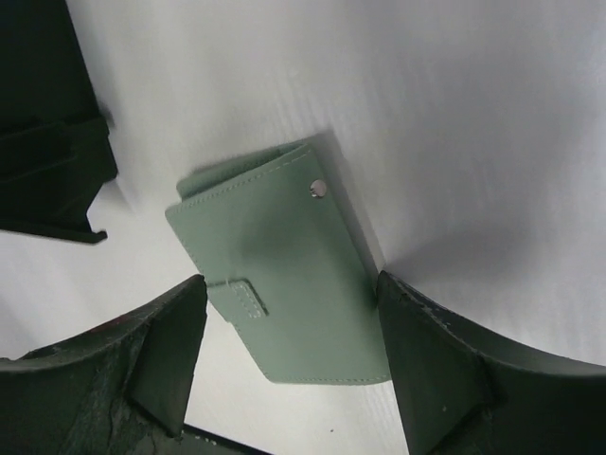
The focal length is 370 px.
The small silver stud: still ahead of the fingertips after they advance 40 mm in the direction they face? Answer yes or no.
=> no
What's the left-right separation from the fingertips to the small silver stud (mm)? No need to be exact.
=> right by 9 mm
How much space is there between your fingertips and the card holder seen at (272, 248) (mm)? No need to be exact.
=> 16 mm
